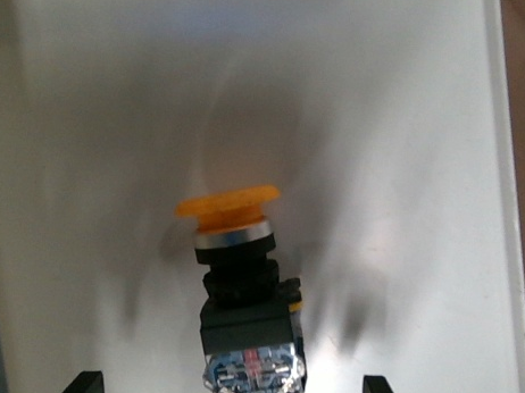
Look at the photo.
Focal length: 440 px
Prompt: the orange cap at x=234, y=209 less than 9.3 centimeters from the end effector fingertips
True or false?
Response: True.

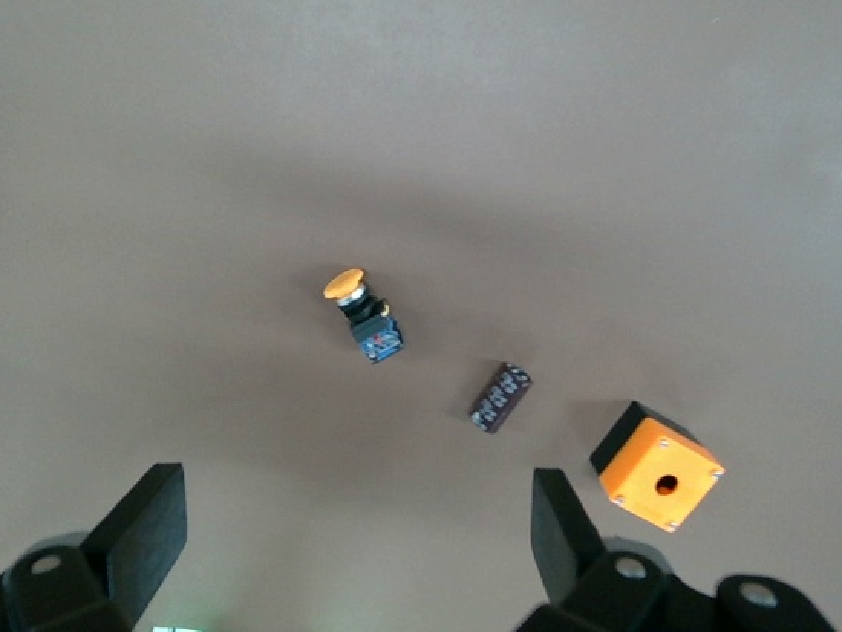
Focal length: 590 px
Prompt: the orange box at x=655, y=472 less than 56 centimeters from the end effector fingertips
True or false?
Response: True.

